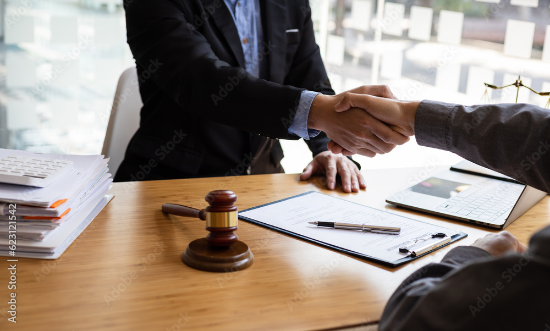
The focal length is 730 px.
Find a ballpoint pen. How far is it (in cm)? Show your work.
Pixel: (358, 227)
Endpoints: (308, 222), (400, 231)
Span in pixels = √((400 - 308)² + (231 - 222)²) = 92 px
Physical span ≈ 13.2 cm
Depth = focal length × physical span / span in pixels = 730 × 13.2 / 92 = 104.7 cm
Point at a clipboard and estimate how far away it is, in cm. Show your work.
Pixel: (321, 238)
Endpoints: (238, 212), (465, 237)
Span in pixels = √((465 - 238)² + (237 - 212)²) = 228 px
Physical span ≈ 33.3 cm
Depth = focal length × physical span / span in pixels = 730 × 33.3 / 228 = 106.6 cm
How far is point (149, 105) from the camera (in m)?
1.531
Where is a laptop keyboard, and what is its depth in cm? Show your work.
Pixel: (483, 200)
Endpoints: (438, 209), (521, 193)
Span in pixels = √((521 - 438)² + (209 - 193)²) = 85 px
Physical span ≈ 13.8 cm
Depth = focal length × physical span / span in pixels = 730 × 13.8 / 85 = 118.5 cm
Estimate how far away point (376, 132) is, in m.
1.281
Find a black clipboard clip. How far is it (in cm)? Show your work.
Pixel: (426, 244)
Endpoints: (399, 251), (449, 236)
Span in pixels = √((449 - 399)² + (251 - 236)²) = 52 px
Physical span ≈ 7.2 cm
Depth = focal length × physical span / span in pixels = 730 × 7.2 / 52 = 101.1 cm
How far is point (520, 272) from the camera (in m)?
0.745
